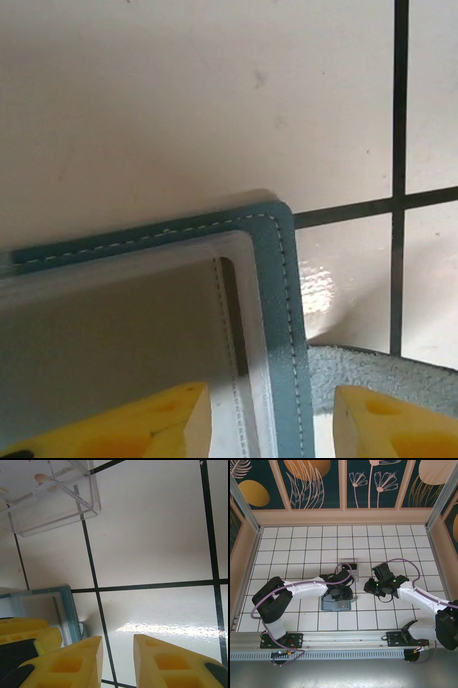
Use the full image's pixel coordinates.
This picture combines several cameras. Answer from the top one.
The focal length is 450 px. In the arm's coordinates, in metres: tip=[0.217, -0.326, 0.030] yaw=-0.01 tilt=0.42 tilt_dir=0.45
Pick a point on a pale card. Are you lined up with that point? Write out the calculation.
Pale card: at (74, 329)
Spot straight below the gripper: (245, 365)
Offset right in the picture ≈ -0.037 m
Offset up in the picture ≈ 0.015 m
Picture right, in the arm's axes = (cos(yaw), sin(yaw)) = (cos(-0.01), sin(-0.01)) = (1.000, -0.010)
Picture up, in the arm's axes = (-sin(yaw), cos(yaw)) = (0.010, 1.000)
Move = offset right × picture right + offset up × picture up = -0.037 × (1.000, -0.010) + 0.015 × (0.010, 1.000) = (-0.037, 0.015) m
Goal = tip + move = (0.217, -0.326) + (-0.037, 0.015) = (0.180, -0.311) m
Length of the move = √((-0.037)² + 0.015²) = 0.040 m
Lined up (within 0.02 m)? 0.040 ≥ 0.02, so no
